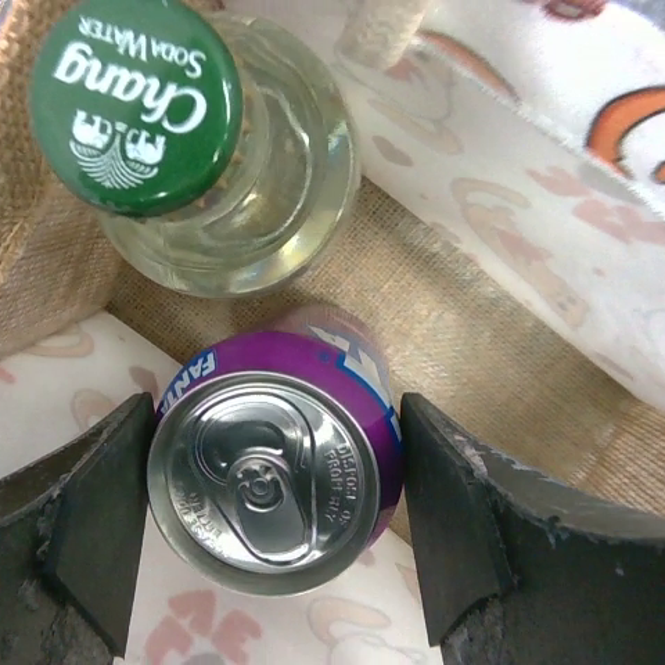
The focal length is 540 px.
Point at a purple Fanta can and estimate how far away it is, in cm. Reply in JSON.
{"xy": [273, 474], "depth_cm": 11.6}
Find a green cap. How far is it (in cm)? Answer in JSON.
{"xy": [135, 93], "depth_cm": 6.4}
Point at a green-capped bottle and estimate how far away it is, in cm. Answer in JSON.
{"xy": [197, 125], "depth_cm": 6.4}
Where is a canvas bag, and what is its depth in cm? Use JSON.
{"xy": [9, 262], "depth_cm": 11.5}
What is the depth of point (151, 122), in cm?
6.4
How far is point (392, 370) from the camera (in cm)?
23.7
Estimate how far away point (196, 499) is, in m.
0.120
